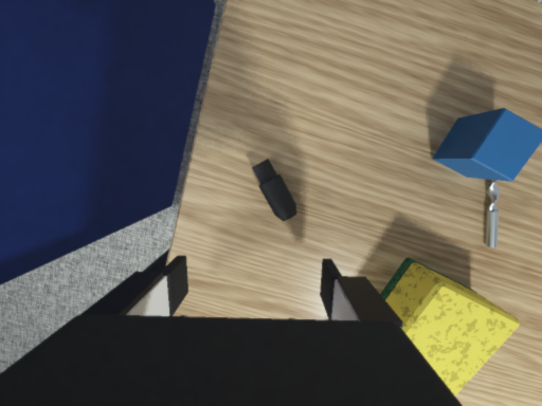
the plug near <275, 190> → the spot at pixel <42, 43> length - 47.4 cm
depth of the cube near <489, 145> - 10.3 cm
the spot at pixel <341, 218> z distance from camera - 14.0 cm
